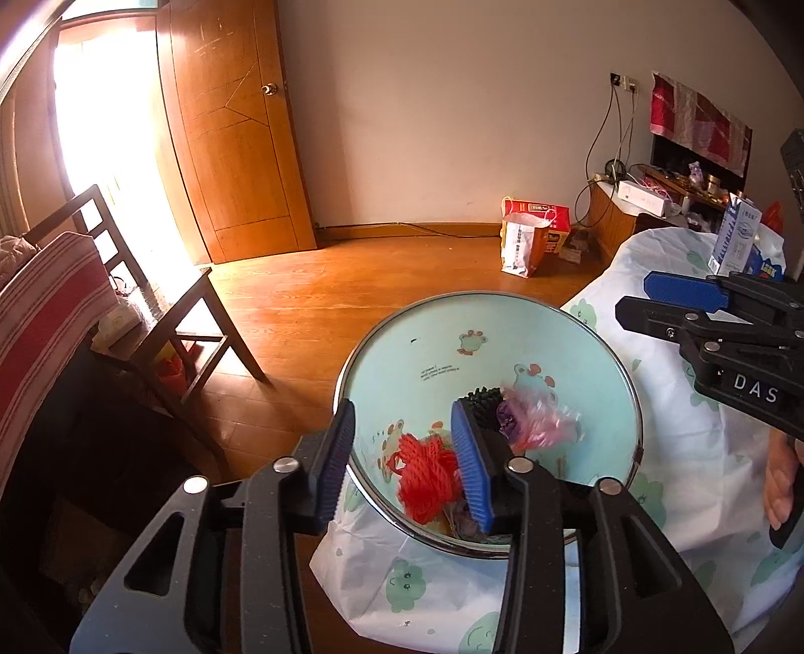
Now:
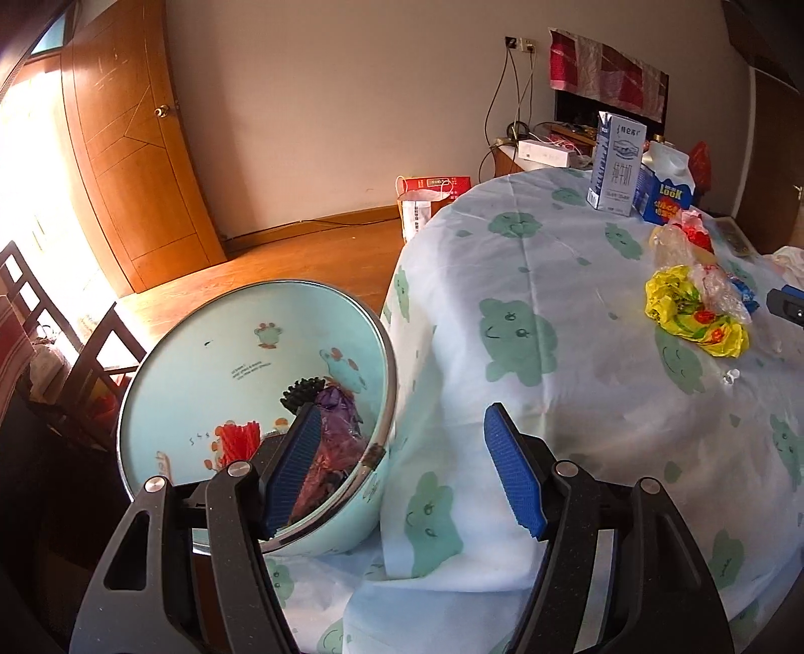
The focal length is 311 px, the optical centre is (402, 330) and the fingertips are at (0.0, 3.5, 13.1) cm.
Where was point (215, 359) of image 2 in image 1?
[414, 357]
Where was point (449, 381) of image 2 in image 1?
[660, 403]
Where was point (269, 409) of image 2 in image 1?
[436, 413]
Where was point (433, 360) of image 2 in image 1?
[641, 386]
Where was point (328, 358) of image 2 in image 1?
[522, 373]
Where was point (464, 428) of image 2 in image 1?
[673, 438]
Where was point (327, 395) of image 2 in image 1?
[508, 405]
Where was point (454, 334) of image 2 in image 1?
[663, 370]
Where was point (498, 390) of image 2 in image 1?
[697, 412]
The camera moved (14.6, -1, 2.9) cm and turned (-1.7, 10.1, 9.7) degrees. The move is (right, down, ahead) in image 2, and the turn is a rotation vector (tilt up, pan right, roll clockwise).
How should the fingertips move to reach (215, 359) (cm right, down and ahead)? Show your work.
Match in image 1: (414, 357)
Lens distortion: too large to triangulate
Depth ≈ 26.5 cm
Right of the camera ≈ -18.4 cm
Down from the camera ≈ 2.9 cm
Offset = (right, down, depth) - fingertips = (-18.4, 2.9, 26.5) - (0.0, 3.5, 13.1) = (-18.4, -0.6, 13.4) cm
Is that point where the fingertips would close? no
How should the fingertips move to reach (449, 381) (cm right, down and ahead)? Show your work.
Match in image 1: (660, 403)
Lens distortion: too large to triangulate
Depth ≈ 17.9 cm
Right of the camera = (x - centre x) · depth / focal length = (449 - 402) · 17.9 / 311 = 2.7 cm
Down from the camera = (y - centre y) · depth / focal length = (381 - 330) · 17.9 / 311 = 2.9 cm
Offset = (right, down, depth) - fingertips = (2.7, 2.9, 17.9) - (0.0, 3.5, 13.1) = (2.7, -0.6, 4.8) cm
Is that point where the fingertips would close? no
